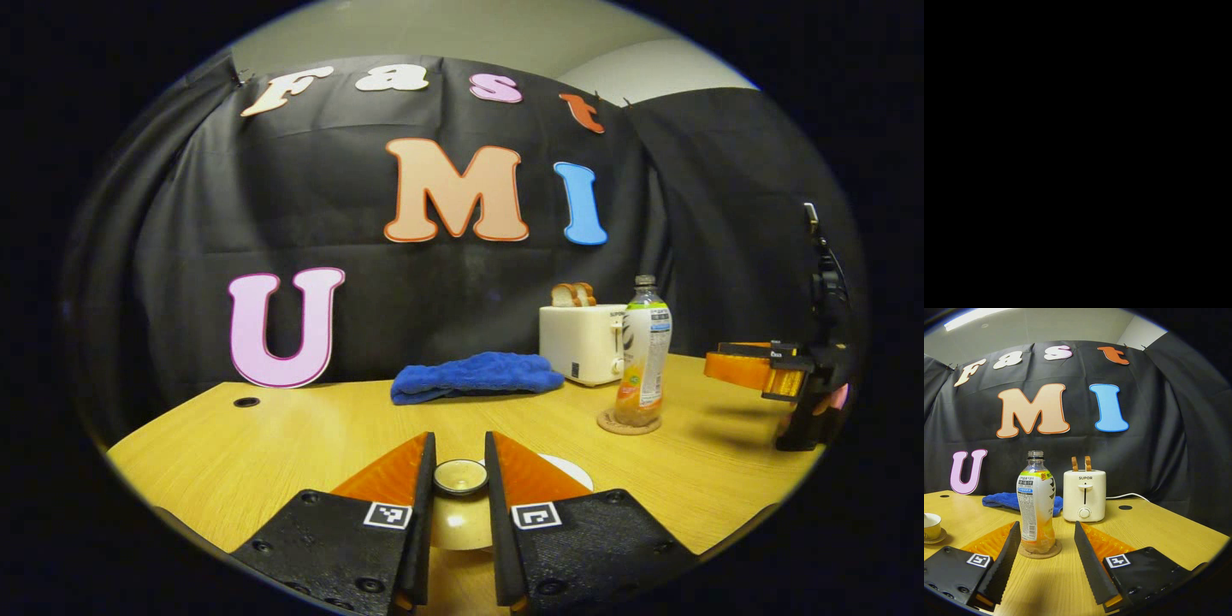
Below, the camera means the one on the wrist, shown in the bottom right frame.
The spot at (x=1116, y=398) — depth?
61.3 centimeters

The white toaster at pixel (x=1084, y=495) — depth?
36.0 centimeters

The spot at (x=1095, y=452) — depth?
61.9 centimeters

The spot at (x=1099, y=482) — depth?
36.0 centimeters

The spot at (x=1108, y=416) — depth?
61.2 centimeters

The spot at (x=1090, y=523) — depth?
35.9 centimeters

